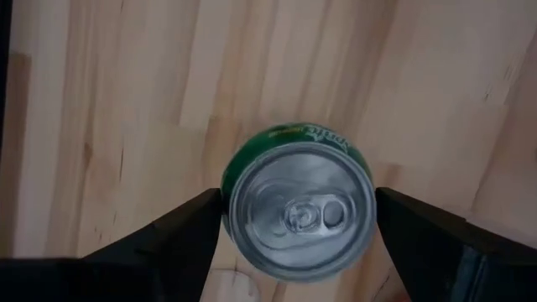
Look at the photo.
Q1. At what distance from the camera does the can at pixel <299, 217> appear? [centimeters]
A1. roughly 9.8 centimeters

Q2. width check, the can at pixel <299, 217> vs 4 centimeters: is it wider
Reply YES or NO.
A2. YES

